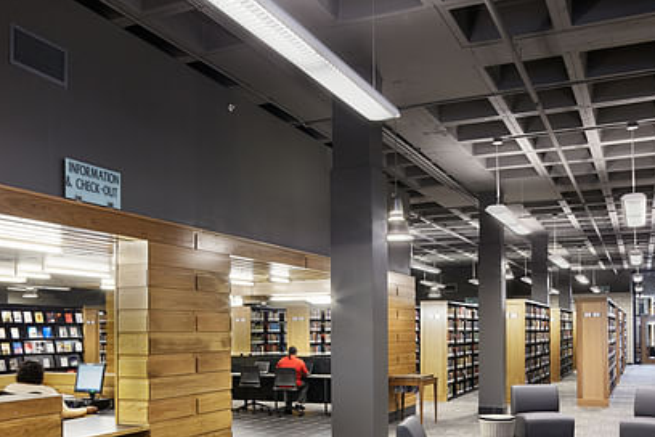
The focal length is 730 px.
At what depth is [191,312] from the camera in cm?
700

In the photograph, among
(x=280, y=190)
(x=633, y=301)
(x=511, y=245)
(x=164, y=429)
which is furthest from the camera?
(x=633, y=301)

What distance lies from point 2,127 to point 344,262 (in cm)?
357

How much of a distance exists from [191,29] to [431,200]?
8442mm

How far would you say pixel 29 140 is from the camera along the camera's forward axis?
203 inches

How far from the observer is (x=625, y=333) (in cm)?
2823

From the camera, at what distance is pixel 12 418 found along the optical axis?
5044 mm

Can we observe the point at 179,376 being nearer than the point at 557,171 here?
Yes

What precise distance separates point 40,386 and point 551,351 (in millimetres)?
17746

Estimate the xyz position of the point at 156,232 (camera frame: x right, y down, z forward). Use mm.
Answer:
(-1525, 124, 6462)

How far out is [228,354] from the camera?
24.8 ft

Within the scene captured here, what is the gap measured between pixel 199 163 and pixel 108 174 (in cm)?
137

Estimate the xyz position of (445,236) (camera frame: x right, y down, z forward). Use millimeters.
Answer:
(3246, 515, 19985)

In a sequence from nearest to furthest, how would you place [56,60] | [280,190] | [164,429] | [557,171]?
[56,60] → [164,429] → [280,190] → [557,171]

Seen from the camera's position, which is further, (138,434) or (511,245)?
(511,245)

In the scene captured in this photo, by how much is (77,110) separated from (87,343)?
1121cm

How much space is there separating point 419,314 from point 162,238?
10.8m

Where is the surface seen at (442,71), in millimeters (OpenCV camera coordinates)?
(1144, -1460, 7317)

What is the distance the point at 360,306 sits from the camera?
7215mm

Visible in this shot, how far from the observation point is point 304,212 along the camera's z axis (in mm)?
9254

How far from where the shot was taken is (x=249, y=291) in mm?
13459

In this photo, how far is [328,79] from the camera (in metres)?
4.85
